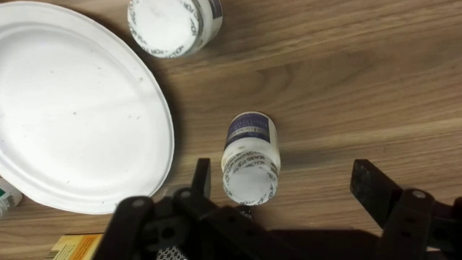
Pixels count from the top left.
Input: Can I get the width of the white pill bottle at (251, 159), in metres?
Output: 0.043 metres
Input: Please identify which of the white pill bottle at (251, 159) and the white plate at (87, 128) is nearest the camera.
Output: The white pill bottle
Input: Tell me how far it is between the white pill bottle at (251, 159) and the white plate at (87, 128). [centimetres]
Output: 19.0 centimetres
